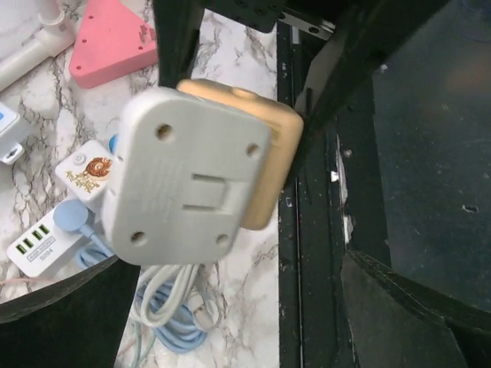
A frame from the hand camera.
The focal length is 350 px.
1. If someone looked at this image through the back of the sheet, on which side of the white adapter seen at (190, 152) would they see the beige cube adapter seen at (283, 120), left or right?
left
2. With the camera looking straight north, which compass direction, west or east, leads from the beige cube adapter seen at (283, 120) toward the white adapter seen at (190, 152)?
west
